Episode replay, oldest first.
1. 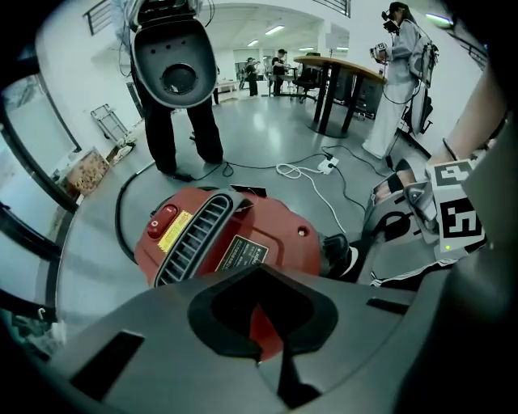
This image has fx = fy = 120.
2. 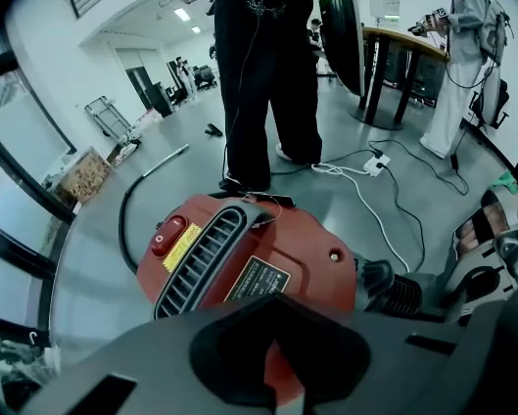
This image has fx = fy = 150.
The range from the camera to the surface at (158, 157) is 55.5 in.
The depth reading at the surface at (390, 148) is 33.6 in.
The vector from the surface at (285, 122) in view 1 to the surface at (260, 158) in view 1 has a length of 36.5 in.
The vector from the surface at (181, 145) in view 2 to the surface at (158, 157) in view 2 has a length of 11.3 in.
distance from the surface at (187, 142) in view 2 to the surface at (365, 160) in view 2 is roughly 61.4 in
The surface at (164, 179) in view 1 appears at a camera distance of 35.1 in.
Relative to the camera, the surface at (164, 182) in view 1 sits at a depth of 34.1 in.
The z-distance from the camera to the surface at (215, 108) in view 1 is 86.6 in.
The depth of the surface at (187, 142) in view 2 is 55.3 in.
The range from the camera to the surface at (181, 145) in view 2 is 55.8 in.
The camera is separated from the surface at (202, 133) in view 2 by 57.4 in.
